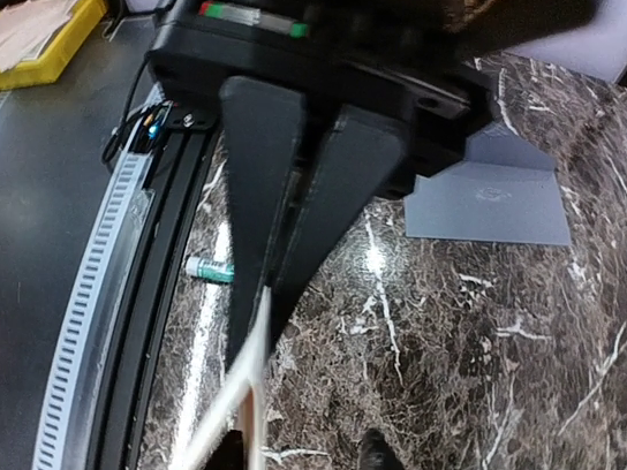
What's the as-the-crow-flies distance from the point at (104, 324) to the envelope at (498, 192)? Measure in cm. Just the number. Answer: 47.9
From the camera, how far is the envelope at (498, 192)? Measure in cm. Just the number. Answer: 44.7
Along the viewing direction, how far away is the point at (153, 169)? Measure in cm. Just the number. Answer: 46.4
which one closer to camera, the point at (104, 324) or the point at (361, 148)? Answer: point at (361, 148)
